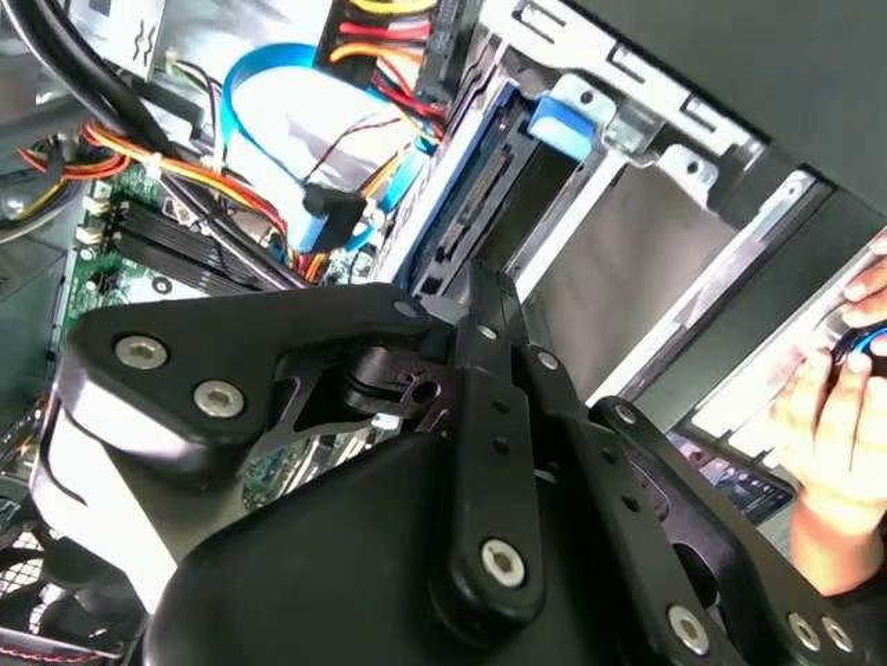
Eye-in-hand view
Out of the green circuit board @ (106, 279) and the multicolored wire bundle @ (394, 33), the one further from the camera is the green circuit board.
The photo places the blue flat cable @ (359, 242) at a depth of 0.26 m.
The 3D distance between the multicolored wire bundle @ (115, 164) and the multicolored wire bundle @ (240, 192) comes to 0.09 m.
